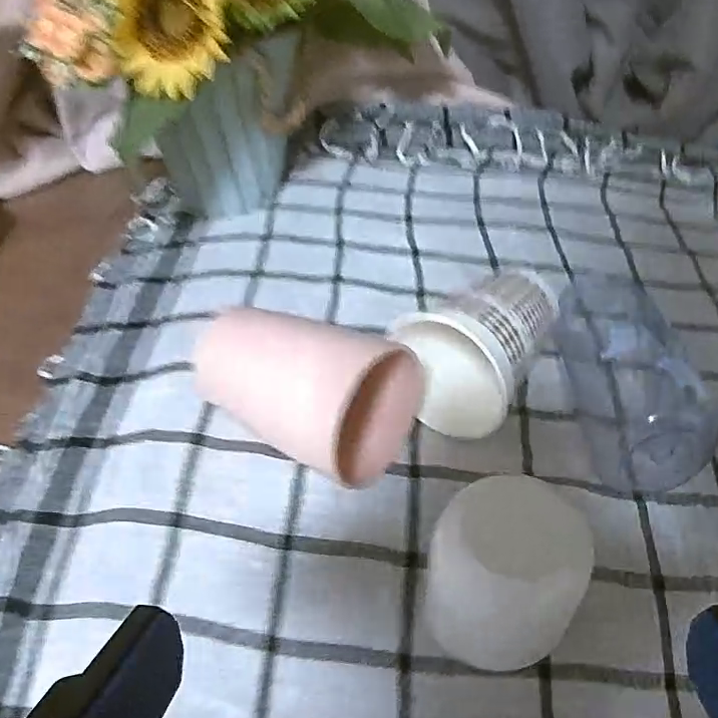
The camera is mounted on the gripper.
What's the minimum gripper opening that fits around the white cup at x=510, y=549?
6.0 centimeters
What's the minimum gripper opening that fits around the pink cup at x=332, y=394?
6.3 centimeters
Between the pink cup at x=332, y=394 and the white cup at x=510, y=549, what's the distance?
10.1 centimeters
Tell me which of the pink cup at x=332, y=394 and the white cup at x=510, y=549 is more distant from the lens.
The pink cup
What's the span of the pink cup at x=332, y=394 along its longest direction?
12.0 centimeters
